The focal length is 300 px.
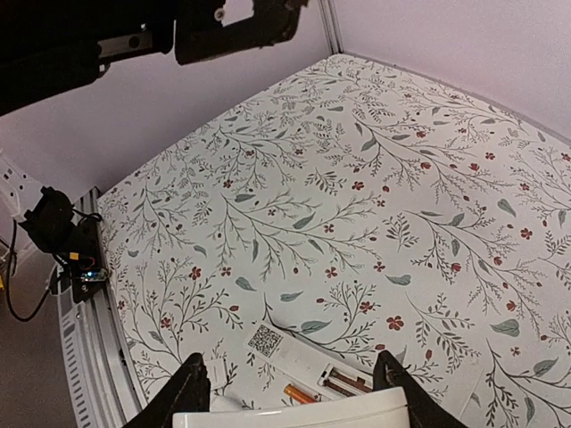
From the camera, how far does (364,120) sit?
1.656ft

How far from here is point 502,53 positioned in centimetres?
39.5

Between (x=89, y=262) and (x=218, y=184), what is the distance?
258 mm

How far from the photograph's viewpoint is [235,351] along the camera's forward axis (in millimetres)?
304

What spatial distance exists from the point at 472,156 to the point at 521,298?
0.741 feet

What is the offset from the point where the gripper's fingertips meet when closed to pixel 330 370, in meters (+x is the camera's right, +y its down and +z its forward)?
(0.038, 0.092, 0.158)

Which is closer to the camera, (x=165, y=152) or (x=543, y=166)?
(x=543, y=166)

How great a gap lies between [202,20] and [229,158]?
425mm

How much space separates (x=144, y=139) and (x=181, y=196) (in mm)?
242

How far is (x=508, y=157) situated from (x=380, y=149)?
204mm

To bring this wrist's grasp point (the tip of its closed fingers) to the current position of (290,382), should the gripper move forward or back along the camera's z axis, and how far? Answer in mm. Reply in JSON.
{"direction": "forward", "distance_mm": 175}

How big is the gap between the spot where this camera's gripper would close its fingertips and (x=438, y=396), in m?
0.221

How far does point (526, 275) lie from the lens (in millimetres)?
261

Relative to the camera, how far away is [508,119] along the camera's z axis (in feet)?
1.372

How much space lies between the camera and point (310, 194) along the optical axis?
423mm

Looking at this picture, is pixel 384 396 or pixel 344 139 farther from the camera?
pixel 344 139

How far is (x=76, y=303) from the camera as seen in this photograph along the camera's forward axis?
15.72 inches

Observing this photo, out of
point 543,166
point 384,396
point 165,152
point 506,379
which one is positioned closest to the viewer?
point 384,396

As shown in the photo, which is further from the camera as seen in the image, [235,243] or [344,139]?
[344,139]

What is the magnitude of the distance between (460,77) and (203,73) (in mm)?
556

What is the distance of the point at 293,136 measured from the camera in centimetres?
52.5

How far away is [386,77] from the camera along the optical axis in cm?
59.1

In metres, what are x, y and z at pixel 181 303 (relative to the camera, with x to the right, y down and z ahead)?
(-0.134, 0.116, 0.361)

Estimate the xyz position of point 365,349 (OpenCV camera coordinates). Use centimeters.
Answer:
(7.7, 13.5, 27.1)

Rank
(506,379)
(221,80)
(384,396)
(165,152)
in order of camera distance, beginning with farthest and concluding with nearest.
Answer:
(221,80) > (165,152) > (506,379) > (384,396)

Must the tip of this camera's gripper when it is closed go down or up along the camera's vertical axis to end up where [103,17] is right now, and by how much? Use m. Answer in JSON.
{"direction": "up", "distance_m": 0.137}

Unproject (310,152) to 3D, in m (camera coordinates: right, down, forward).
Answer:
(0.038, -0.096, 0.483)
